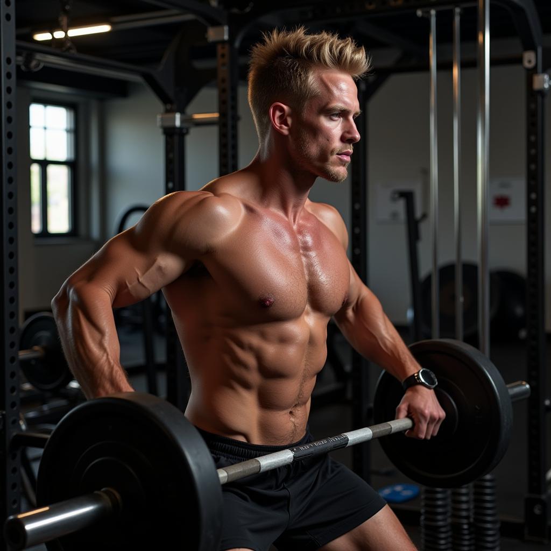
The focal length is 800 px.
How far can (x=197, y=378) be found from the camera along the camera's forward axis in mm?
1715

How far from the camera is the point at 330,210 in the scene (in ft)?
6.59

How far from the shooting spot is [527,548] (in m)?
3.03

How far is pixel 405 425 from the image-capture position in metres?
1.88

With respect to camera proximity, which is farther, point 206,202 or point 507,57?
point 507,57

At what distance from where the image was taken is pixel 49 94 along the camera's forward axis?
9.84 metres

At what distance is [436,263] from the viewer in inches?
113

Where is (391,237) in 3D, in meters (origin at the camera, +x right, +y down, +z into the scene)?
(1.30, -0.43, 8.98)

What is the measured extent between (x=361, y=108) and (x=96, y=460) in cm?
210

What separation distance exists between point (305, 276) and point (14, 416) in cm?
83

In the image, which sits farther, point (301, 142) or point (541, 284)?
point (541, 284)

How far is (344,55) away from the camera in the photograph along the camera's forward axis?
68.6 inches

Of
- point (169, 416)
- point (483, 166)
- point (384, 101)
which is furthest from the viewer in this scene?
point (384, 101)

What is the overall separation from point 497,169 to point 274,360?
714 cm

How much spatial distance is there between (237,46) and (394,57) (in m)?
6.35

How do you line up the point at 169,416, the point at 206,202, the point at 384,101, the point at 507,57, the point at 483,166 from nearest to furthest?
the point at 169,416, the point at 206,202, the point at 483,166, the point at 507,57, the point at 384,101

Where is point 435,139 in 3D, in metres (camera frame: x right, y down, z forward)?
(0.57, -0.49, 2.89)

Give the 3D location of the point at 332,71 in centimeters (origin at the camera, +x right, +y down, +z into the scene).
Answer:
(12, -44, 175)

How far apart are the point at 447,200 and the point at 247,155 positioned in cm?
250

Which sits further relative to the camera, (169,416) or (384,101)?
(384,101)

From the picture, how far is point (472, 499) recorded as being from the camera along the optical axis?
288 cm

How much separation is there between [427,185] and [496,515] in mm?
6274

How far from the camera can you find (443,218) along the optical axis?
344 inches
